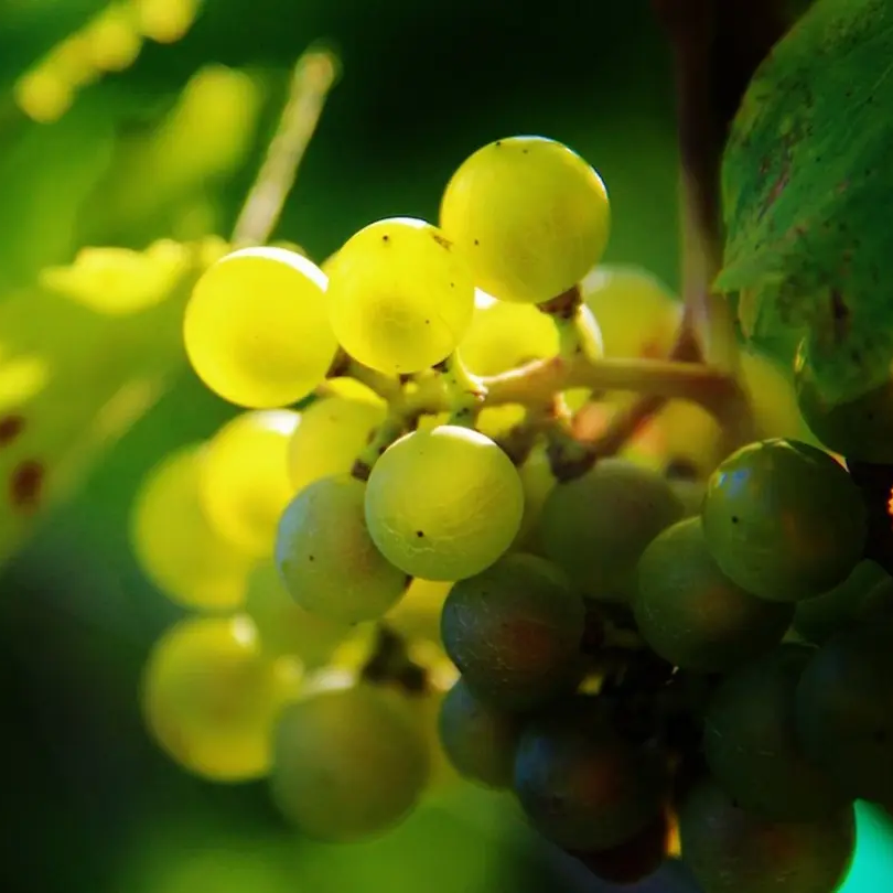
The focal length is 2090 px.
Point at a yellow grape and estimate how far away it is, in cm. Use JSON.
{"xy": [526, 218], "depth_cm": 16.9}
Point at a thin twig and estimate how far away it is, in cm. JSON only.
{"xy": [287, 148], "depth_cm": 21.9}
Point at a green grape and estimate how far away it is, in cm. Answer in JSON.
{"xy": [765, 741], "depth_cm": 16.8}
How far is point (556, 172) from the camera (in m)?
0.170
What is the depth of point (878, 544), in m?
0.167
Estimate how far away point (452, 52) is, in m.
0.281
